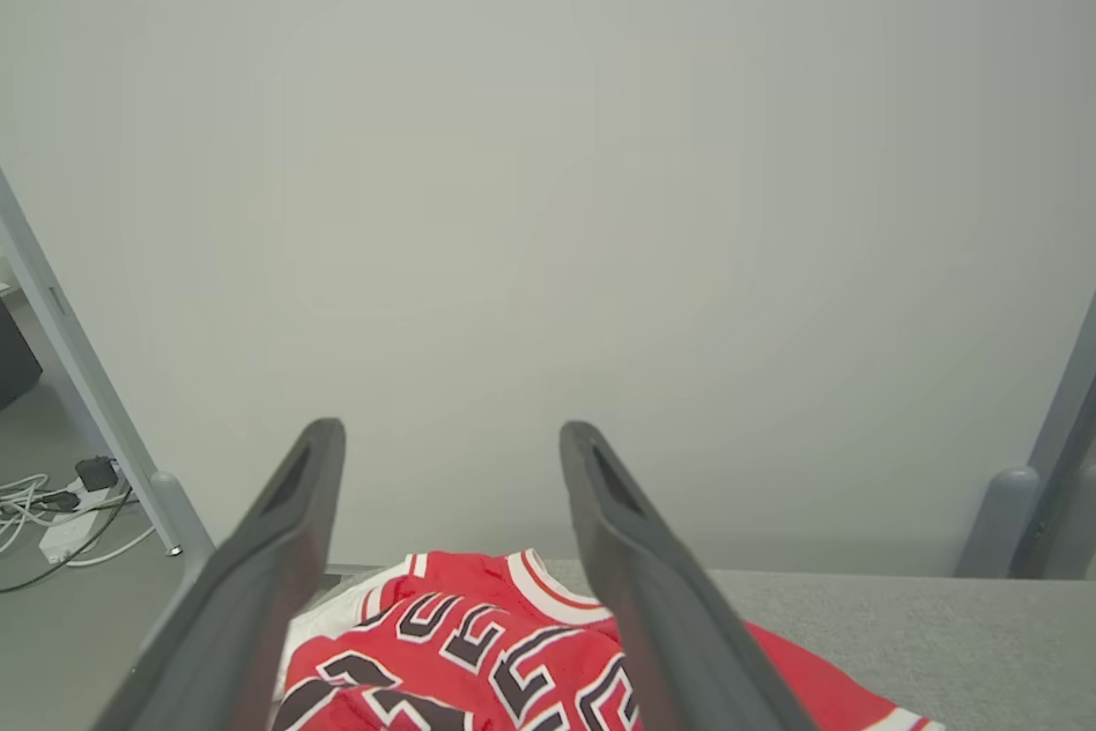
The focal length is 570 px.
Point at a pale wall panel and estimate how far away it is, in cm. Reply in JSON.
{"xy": [539, 233], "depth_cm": 51.8}
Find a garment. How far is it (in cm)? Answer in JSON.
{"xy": [471, 694], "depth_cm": 22.9}
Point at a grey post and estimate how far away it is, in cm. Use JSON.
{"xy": [1095, 404], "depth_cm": 49.3}
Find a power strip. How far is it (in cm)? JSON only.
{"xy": [72, 534], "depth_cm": 134.9}
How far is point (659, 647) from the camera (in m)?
0.065
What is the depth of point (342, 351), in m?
0.635
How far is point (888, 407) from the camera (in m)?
0.527
